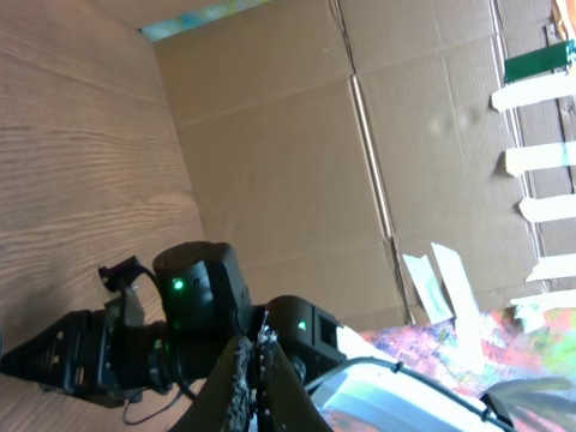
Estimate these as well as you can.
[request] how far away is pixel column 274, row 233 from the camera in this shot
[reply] 37.7 inches
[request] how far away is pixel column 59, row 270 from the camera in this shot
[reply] 17.8 inches
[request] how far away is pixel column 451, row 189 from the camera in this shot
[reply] 35.5 inches
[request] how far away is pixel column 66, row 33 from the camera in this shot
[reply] 22.7 inches
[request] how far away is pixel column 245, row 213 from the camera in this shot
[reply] 37.7 inches
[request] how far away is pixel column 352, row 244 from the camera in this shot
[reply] 37.1 inches
